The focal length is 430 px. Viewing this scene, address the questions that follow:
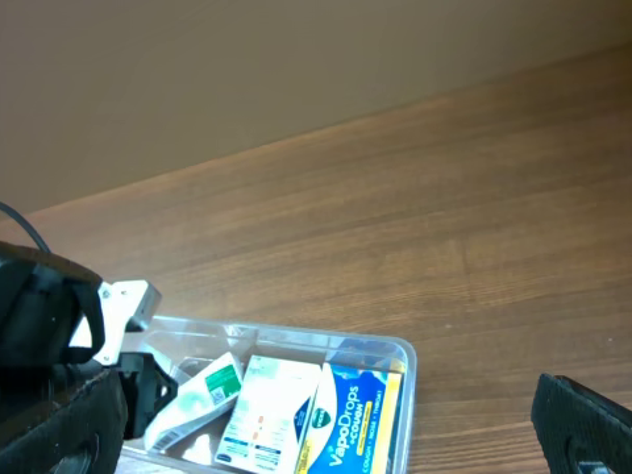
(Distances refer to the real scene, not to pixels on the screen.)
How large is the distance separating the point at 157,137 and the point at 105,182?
0.16 m

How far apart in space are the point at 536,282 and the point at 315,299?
0.26m

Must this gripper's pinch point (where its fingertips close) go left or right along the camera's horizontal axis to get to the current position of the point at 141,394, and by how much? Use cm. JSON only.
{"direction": "left", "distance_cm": 14.0}

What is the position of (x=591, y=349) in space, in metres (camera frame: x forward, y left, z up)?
(0.396, -0.267, -0.109)

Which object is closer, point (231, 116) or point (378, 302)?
point (378, 302)

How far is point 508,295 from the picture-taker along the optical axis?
0.46m

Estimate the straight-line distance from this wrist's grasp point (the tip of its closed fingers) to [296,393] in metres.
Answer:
0.35

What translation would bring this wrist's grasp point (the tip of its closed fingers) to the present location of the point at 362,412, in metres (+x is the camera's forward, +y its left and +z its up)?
(0.301, -0.039, -0.129)

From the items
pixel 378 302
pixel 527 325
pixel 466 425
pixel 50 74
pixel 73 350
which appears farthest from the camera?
pixel 50 74

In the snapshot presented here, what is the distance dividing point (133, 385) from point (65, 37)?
51.4cm

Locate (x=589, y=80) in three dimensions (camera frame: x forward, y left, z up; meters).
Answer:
(0.613, -0.410, 0.234)

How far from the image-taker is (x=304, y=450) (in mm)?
389

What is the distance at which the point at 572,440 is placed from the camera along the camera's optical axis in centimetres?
7.9

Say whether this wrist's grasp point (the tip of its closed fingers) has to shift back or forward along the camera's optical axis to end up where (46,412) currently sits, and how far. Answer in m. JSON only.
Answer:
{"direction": "back", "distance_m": 0.022}

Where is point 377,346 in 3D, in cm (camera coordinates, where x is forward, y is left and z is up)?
(39.5, -5.7, -10.2)

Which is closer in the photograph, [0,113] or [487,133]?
[487,133]

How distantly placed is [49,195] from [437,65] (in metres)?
0.74

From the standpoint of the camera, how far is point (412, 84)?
2.240 feet

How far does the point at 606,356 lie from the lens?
15.33 inches

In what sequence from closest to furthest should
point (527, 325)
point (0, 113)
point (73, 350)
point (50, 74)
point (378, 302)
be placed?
point (73, 350) < point (527, 325) < point (378, 302) < point (50, 74) < point (0, 113)

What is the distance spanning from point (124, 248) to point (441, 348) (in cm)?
52.1

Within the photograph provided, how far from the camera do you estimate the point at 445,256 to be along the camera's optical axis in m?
0.51

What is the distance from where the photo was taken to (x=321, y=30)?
60.8cm

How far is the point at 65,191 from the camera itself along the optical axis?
823mm

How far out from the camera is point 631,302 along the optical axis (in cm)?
41.0

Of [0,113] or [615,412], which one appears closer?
[615,412]

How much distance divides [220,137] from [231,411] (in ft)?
1.51
